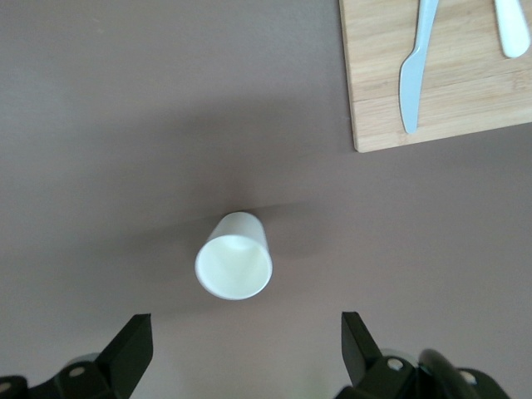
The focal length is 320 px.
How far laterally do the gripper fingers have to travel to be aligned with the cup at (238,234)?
Left: 1.6 cm.
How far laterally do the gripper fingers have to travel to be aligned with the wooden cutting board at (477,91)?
Right: 22.8 cm.
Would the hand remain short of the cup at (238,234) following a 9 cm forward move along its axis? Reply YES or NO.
YES.
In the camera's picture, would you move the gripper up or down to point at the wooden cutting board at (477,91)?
Up.
